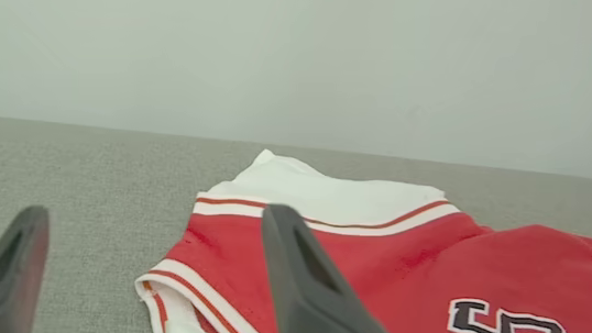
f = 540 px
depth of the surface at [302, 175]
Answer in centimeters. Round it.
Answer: 37 centimetres.
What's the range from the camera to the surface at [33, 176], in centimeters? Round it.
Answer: 32 centimetres.
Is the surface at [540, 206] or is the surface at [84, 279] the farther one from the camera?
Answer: The surface at [540, 206].
